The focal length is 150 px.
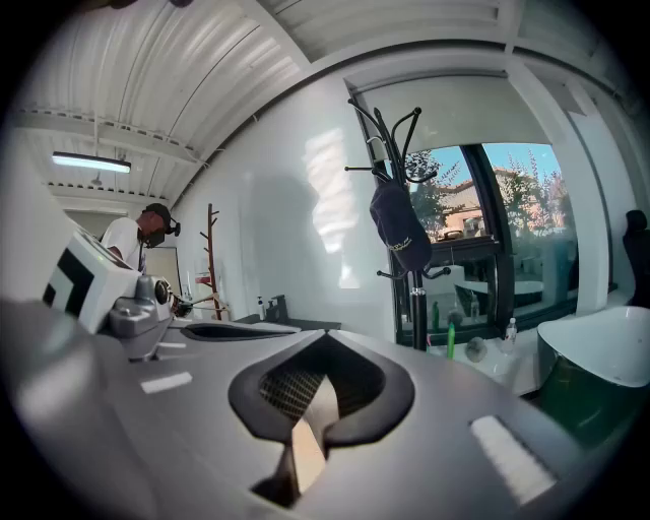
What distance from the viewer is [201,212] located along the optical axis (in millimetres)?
1601

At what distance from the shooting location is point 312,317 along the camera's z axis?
90.7 cm

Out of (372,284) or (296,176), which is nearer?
(372,284)

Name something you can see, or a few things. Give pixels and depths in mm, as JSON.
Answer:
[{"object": "cap", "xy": [399, 229], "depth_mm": 389}]

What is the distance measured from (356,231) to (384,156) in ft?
1.91

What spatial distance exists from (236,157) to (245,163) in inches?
9.56

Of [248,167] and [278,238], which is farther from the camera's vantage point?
[248,167]

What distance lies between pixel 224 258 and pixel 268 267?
61.7 cm

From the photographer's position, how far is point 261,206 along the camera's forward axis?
1.09 meters

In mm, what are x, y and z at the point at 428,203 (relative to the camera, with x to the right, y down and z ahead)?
(660, -347, 861)

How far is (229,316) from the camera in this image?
50.97 inches

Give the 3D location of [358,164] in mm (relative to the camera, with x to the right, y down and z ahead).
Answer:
(180, -530, 786)

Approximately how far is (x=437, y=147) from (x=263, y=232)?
4.380ft

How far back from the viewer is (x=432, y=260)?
2.783 feet

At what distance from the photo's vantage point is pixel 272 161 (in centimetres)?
105.9

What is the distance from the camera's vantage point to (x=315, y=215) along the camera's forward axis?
89.9 centimetres

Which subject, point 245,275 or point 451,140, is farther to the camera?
point 245,275

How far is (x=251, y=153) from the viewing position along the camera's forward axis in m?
1.19
